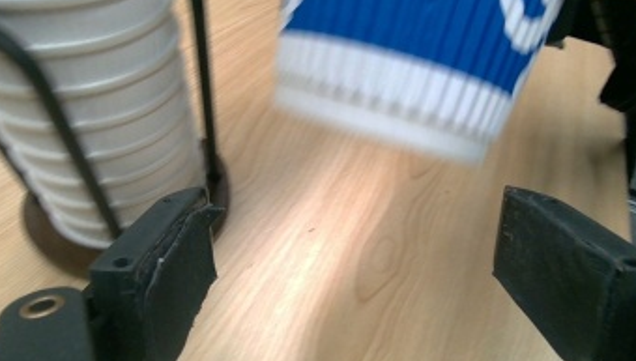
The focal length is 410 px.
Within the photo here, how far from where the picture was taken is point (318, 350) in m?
0.183

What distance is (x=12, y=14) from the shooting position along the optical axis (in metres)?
0.113

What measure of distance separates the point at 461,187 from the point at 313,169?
0.097 meters

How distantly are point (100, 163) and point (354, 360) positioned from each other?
136mm

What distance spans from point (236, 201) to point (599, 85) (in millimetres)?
348

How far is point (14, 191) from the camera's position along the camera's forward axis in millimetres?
228

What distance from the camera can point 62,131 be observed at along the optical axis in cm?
13.3

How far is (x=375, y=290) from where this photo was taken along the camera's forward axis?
20.7cm

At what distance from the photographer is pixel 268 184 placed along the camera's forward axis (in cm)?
25.1

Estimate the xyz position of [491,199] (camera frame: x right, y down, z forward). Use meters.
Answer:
(0.111, 0.012, 0.262)

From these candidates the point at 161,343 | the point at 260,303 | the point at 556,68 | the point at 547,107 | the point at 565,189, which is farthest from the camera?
the point at 556,68

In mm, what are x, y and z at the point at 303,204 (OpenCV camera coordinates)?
(-9, 15, 243)

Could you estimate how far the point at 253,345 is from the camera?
18.2 centimetres

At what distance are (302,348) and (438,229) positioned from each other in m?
0.108

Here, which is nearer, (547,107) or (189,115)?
(189,115)

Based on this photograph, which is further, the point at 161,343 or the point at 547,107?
the point at 547,107

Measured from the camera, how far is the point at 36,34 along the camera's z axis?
0.387 feet

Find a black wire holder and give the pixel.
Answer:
[204,79]
